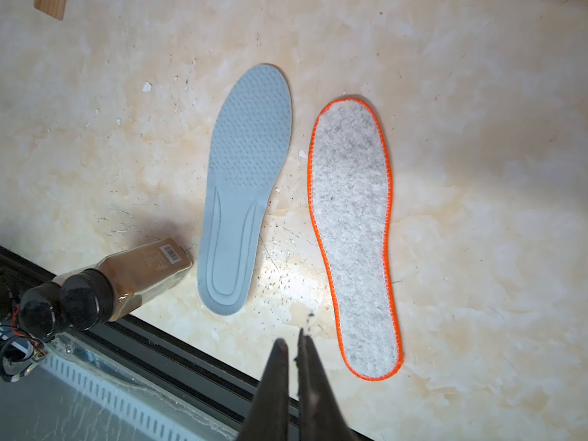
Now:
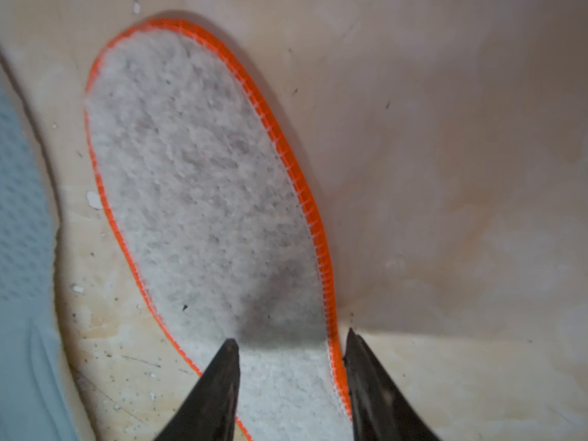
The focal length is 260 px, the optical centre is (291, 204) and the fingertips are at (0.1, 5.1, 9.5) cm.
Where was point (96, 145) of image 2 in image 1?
[314, 133]
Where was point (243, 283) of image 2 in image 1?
[355, 196]
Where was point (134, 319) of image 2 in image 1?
[296, 210]
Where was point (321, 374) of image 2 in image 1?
[376, 250]
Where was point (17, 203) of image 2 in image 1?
[275, 147]
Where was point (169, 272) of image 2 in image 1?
[326, 185]
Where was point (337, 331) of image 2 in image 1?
[389, 230]
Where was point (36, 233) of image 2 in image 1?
[276, 160]
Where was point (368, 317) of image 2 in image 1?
[404, 229]
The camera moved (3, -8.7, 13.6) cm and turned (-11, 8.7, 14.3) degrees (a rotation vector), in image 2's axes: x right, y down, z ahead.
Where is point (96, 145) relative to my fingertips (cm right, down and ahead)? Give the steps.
Same point in image 1: (314, 133)
Lens distortion: small
Without the rotation = (314, 133) rotated by (11, -8.7, -14.3) degrees = (249, 77)
Shift in x = 249 - 96 = 153 px
Pixels from centre = 249 - 291 = -42 px
Depth = (focal length × move right - pixels from centre × move ahead) / shift = (260 × 3 - (-42) × 13.6) / 153 = (780 - (-571.2)) / 153 = 1351.2 / 153 = 8.8 cm
Right of the camera ≈ -6.6 cm
Down from the camera ≈ -1.8 cm
Offset = (right, down, depth) - fingertips = (-6.6, -1.8, 8.8) - (0.1, 5.1, 9.5) = (-6.7, -6.9, -0.7) cm
If I closed now, would that point be between the fingertips? no
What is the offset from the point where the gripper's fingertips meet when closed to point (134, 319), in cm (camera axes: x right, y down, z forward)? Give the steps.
Same point in image 1: (296, 210)
Lens distortion: small
Without the rotation = (296, 210) rotated by (11, -8.7, -14.3) degrees = (251, 163)
Shift in y = 163 - 319 = -156 px
Pixels from centre = 163 - 204 = -41 px
Depth = (focal length × move down - pixels from centre × move ahead) / shift = (260 × (-8.7) - (-41) × 13.6) / (-156) = (-2262 - (-557.6)) / (-156) = -1704.4 / (-156) = 10.9 cm
Right of the camera ≈ -6.6 cm
Down from the camera ≈ 4.5 cm
Offset = (right, down, depth) - fingertips = (-6.6, 4.5, 10.9) - (0.1, 5.1, 9.5) = (-6.7, -0.6, 1.4) cm
If I closed now, would that point be between the fingertips? no
